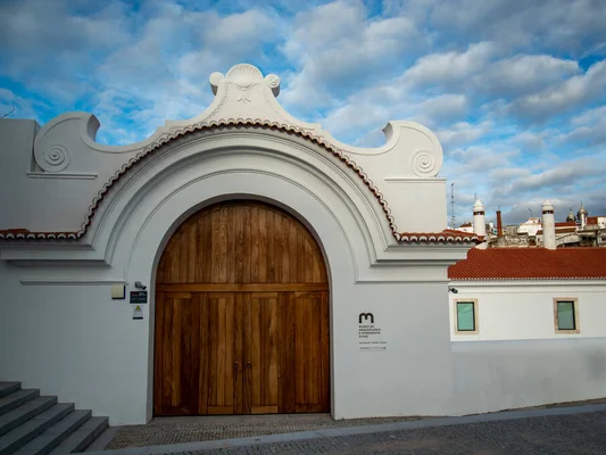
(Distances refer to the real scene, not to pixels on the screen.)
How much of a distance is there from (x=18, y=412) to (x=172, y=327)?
253 cm

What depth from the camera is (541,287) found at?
2330 centimetres

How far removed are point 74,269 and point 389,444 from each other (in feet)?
18.7

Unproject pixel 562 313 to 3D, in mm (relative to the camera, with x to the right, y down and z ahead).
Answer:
(12469, 4128, 23581)

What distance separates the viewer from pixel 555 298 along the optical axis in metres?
23.4

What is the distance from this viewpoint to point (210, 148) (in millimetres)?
8470

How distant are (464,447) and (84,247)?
21.2 feet

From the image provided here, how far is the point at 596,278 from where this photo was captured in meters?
24.0

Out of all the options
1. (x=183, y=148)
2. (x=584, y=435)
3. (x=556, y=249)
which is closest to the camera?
(x=584, y=435)

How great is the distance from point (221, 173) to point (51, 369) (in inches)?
167

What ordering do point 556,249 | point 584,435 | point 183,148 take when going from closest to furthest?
point 584,435 < point 183,148 < point 556,249

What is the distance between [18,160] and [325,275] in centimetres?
566

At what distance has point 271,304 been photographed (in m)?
8.79

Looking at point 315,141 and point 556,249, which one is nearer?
point 315,141

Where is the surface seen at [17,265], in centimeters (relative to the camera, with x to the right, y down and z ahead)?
(-471, 63, 823)

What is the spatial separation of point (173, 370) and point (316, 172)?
424 cm

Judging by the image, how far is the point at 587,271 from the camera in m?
25.0

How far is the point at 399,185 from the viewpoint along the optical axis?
9052 mm

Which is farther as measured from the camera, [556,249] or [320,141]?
[556,249]

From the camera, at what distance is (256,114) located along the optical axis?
893cm

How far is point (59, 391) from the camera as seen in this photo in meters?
8.05

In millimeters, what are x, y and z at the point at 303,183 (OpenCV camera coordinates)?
(1, -776, 8759)
